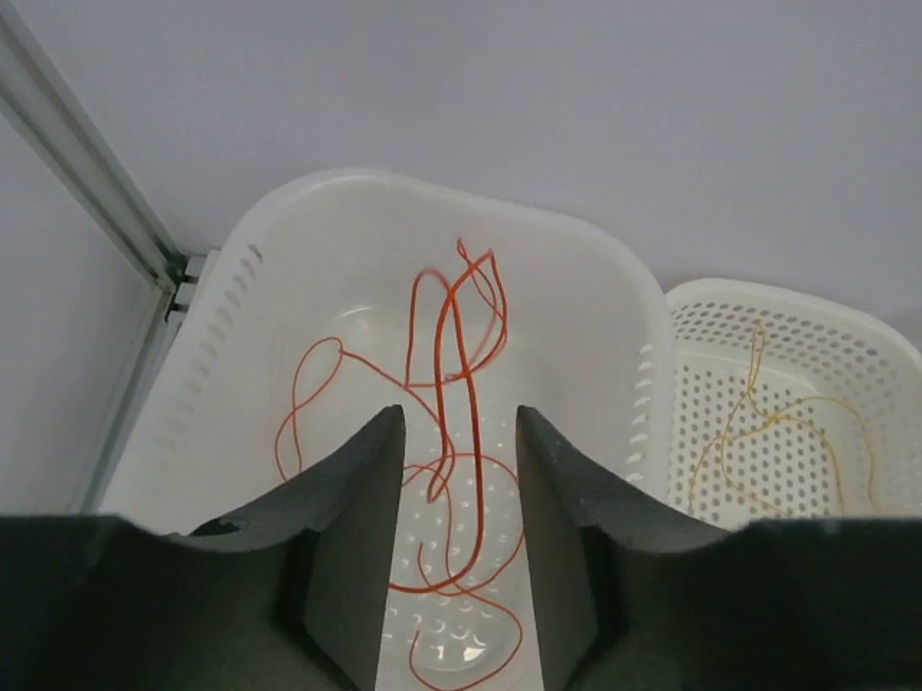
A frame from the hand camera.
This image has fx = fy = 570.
- need to line the fingers up with the holey basket seen at (829, 339), which way, left or right? Use a full sentence.
- Relative to the end effector, the holey basket seen at (829, 339) falls on the right.
- Give me the fingertip distance to the tub seen at (576, 281). Use a full sentence.
- The tub seen at (576, 281) lies roughly 28.0 cm from the fingertips.
- distance camera the holey basket seen at (829, 339)
Use a full sentence.
- The z-distance from the camera to the holey basket seen at (829, 339) is 47.0 cm.
